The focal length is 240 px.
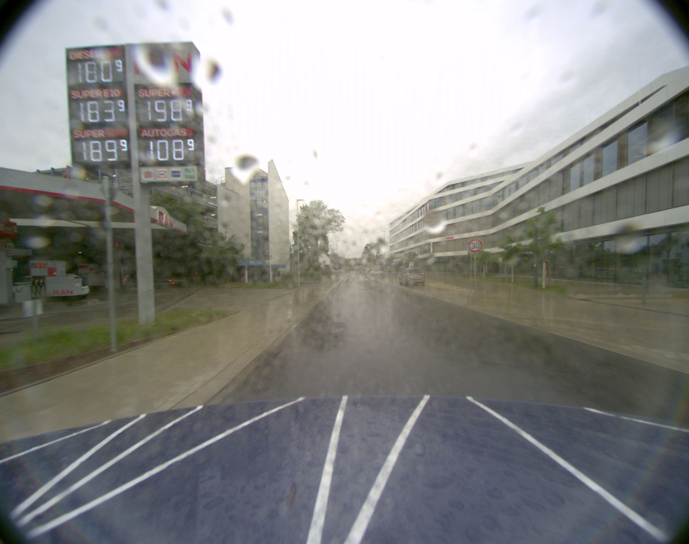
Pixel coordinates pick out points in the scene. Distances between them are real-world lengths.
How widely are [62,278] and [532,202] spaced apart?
49.1 m

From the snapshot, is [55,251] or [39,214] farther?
[55,251]

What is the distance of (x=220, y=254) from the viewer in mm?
22819

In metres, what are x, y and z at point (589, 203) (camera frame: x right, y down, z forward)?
(24.28, -7.06, 24.07)

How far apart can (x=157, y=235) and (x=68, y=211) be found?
9128mm

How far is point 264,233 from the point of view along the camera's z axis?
134 feet

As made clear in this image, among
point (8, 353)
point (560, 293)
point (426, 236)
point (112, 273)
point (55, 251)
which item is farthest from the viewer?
point (426, 236)

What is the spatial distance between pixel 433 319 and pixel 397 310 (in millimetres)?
2131

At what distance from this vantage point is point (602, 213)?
22.5 metres

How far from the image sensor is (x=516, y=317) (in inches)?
313

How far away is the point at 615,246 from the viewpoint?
2173 cm

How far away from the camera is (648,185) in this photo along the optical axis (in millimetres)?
18173

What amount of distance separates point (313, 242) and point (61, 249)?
31.6 meters

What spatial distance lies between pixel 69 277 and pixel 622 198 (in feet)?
126

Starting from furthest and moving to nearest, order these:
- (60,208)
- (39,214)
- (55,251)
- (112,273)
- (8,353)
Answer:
(55,251)
(112,273)
(39,214)
(60,208)
(8,353)

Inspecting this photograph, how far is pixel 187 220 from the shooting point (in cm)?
2429

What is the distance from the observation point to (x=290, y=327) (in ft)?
23.7

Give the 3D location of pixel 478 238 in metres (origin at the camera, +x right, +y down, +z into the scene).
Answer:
(30.93, -8.54, 56.50)

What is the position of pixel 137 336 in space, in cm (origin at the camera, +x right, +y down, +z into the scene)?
(-473, 140, 548)

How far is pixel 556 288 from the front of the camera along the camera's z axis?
61.2 feet

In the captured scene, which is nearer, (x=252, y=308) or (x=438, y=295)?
(x=252, y=308)

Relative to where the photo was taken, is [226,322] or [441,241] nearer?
[226,322]

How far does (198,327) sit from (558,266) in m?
39.5
